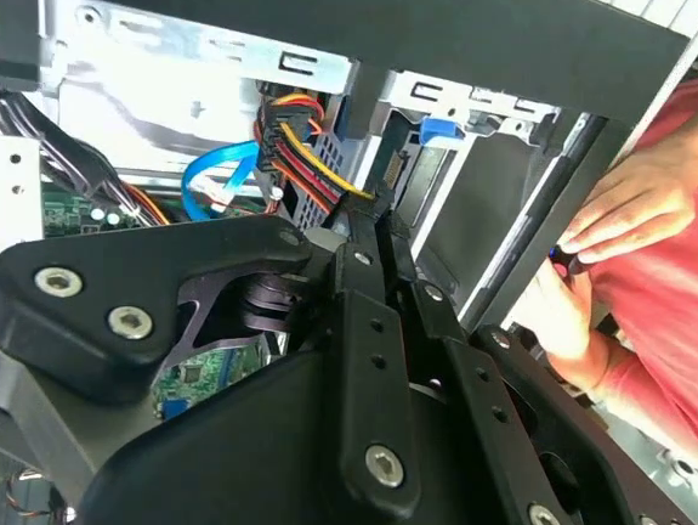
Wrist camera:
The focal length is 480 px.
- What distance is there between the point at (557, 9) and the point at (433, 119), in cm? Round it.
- Straight-line distance, the point at (557, 9) to the point at (433, 119): 5 cm.
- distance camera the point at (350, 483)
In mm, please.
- The range from the camera to the point at (350, 483) is 61 mm.
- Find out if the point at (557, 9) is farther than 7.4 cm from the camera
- Yes.
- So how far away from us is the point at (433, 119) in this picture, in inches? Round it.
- From the lens, the point at (433, 119) is about 7 in away.
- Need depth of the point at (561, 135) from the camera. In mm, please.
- The camera sees the point at (561, 135) at a depth of 199 mm.
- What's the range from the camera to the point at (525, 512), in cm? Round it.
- Along the camera's viewing axis, the point at (525, 512) is 7 cm out.
